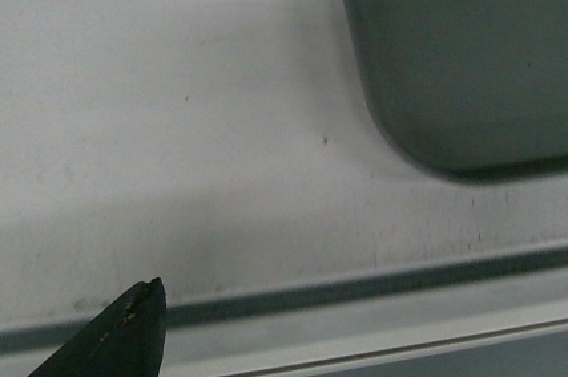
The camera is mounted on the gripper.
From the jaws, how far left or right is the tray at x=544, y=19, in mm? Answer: For the tray at x=544, y=19: 65mm right.
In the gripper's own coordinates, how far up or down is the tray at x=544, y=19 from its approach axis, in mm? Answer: You'd move 22mm up.
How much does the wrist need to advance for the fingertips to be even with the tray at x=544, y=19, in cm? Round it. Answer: Roughly 11cm.
